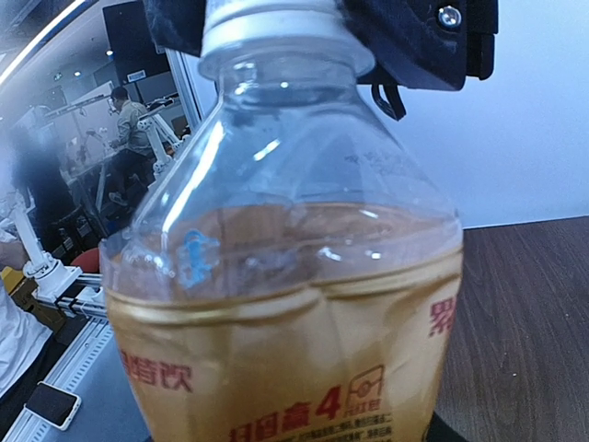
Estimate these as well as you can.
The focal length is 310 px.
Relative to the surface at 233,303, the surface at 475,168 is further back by 54.3 cm.
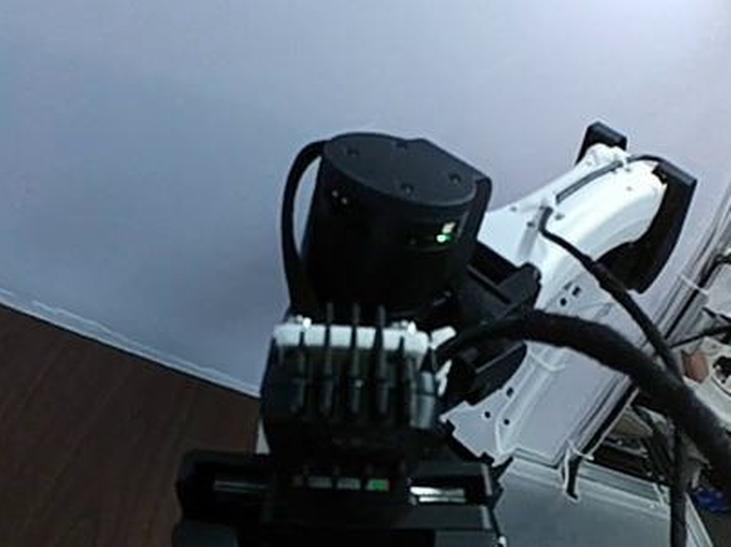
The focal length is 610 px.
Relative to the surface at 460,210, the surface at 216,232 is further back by 49.5 cm.
